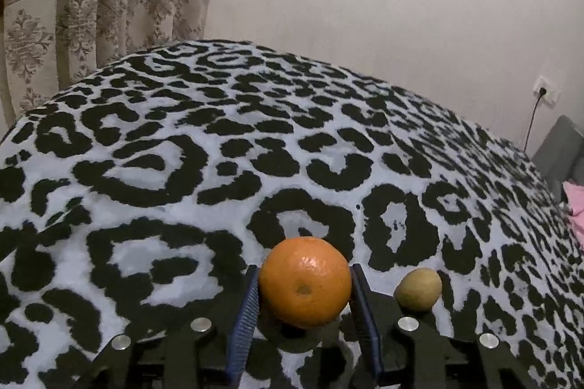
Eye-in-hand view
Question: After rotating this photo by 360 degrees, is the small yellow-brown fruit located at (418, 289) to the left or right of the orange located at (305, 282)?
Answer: right

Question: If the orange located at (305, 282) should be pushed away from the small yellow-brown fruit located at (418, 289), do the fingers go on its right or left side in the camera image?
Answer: right

